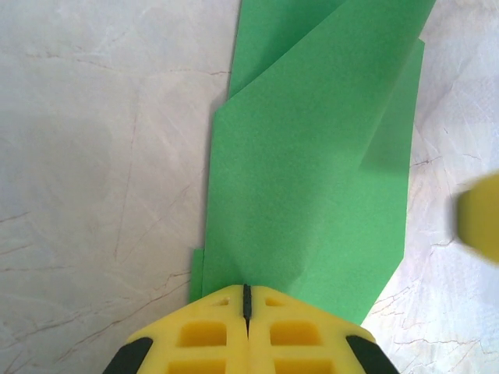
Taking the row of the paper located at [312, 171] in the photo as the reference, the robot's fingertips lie below it.
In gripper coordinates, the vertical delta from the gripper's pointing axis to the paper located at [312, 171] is 3.5 centimetres up.
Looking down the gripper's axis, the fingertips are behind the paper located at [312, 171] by 2.2 centimetres.
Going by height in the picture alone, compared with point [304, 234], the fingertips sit lower.
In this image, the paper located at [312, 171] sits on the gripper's right.
